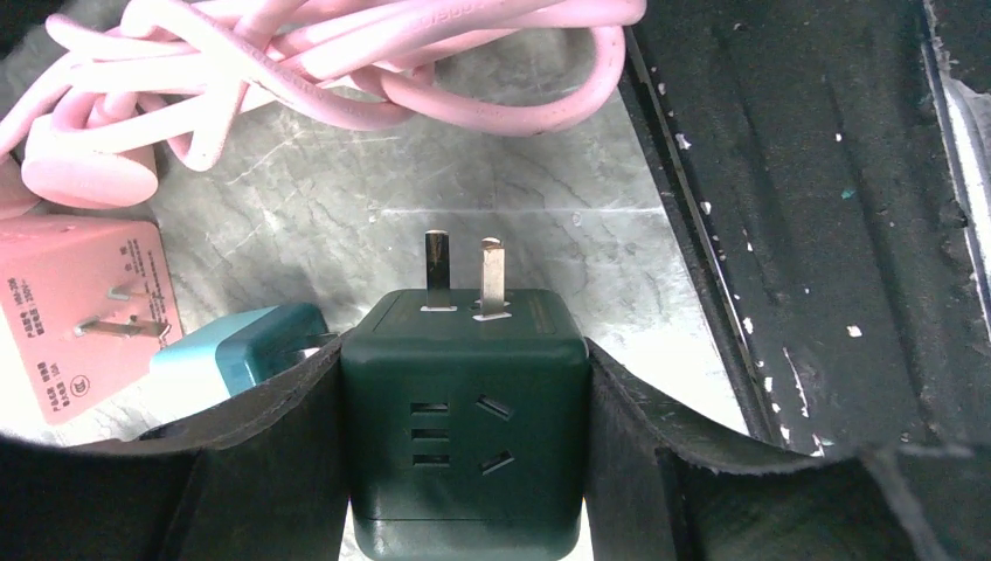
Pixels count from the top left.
[request] Which way should the pink power strip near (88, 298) slide to get farther from the centre of the photo, right or left?
[reply] left
[request] To get the teal adapter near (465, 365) sharp after focusing on the pink power strip, would the focus have to move closer in?
[reply] yes
[request] After flipping this image so top swaps with bottom, is the pink power strip on the right or left?
[reply] left
[request] Of the statements the pink power strip is nearer or the teal adapter is nearer, regarding closeness to the lens, which one is an error?
[reply] the pink power strip is nearer
